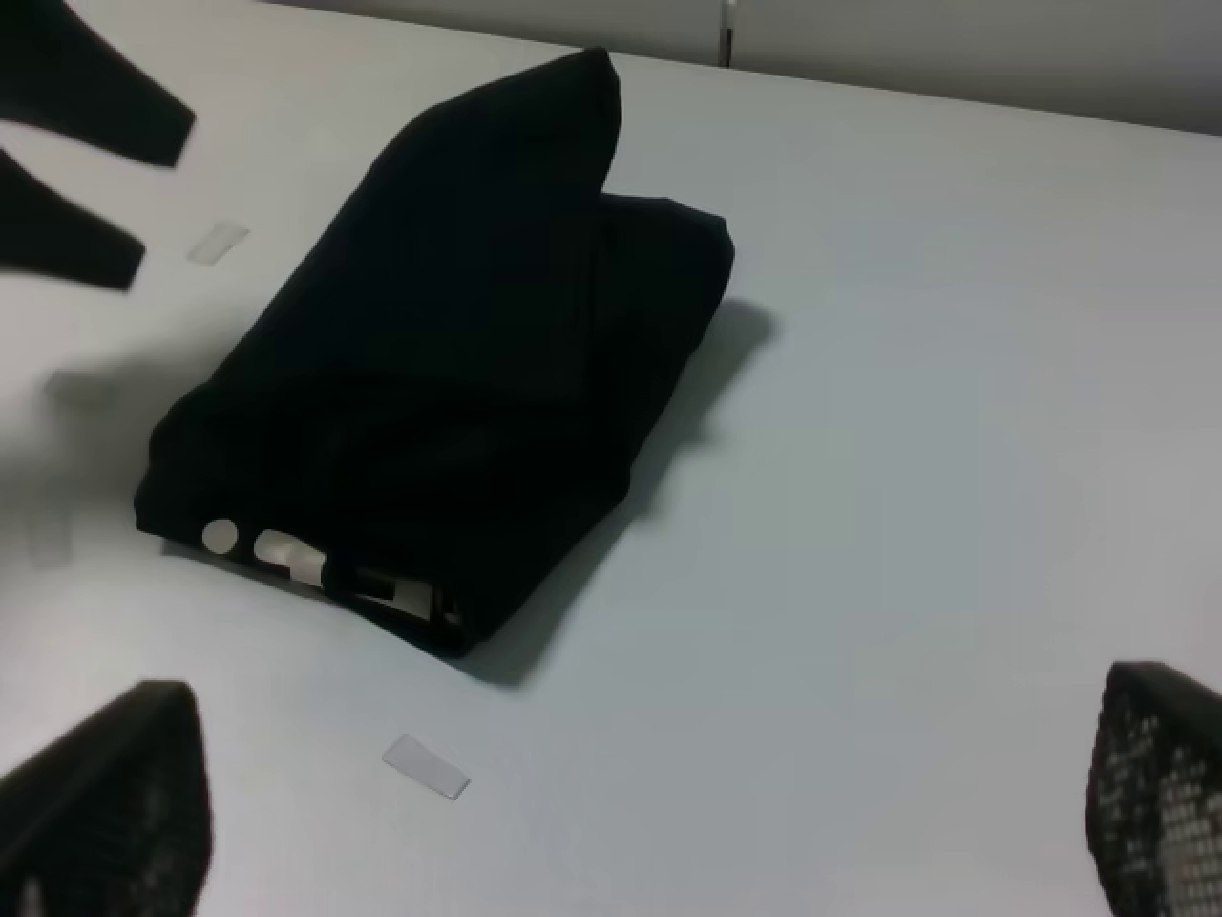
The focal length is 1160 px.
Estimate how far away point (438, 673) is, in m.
0.42
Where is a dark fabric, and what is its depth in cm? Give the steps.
Location: (440, 405)
Edge pixels: (317, 244), (623, 495)
Size in the image = sqrt((623 - 317)^2 + (495 - 244)^2) = 396 px
True size: about 16.7 cm
Depth = focal length * true size / size in the image = 1160 * 16.7 / 396 = 48.9 cm
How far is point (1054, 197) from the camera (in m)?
0.61
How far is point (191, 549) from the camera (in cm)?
45.6
